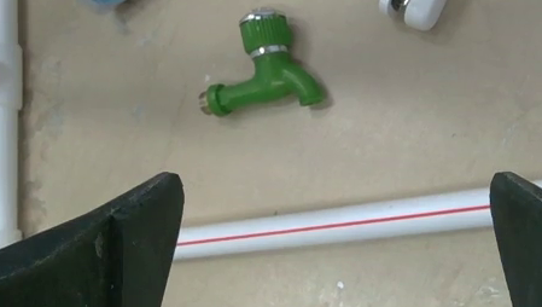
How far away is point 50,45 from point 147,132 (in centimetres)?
17.0

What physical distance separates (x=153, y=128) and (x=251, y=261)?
155 millimetres

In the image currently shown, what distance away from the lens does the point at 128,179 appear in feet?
1.66

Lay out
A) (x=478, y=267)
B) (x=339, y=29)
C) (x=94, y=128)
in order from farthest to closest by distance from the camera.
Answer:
(x=94, y=128)
(x=339, y=29)
(x=478, y=267)

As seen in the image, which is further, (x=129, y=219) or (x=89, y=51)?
(x=89, y=51)

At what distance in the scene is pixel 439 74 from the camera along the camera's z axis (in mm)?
361

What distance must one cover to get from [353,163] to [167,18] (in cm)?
23.1

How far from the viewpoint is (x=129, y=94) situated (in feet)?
1.68

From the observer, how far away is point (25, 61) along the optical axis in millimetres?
594

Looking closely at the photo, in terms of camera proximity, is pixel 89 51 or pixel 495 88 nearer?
pixel 495 88

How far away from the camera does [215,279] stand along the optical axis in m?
0.45

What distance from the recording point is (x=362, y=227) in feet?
1.17

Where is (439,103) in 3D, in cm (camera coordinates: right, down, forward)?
(12.0, -3.5, 36.0)

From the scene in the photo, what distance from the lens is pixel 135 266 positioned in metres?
0.12

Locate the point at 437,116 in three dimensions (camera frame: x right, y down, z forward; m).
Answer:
(0.119, -0.026, 0.360)

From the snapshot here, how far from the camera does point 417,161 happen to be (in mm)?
366

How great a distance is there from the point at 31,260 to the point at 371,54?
0.33 meters

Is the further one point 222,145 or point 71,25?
point 71,25

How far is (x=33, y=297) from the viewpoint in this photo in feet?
0.28

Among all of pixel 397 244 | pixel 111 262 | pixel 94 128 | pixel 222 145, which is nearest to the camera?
pixel 111 262

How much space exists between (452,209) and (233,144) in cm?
19.5

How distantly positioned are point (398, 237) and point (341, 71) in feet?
0.43

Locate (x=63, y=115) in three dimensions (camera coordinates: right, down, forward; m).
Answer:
(-0.206, -0.039, 0.557)
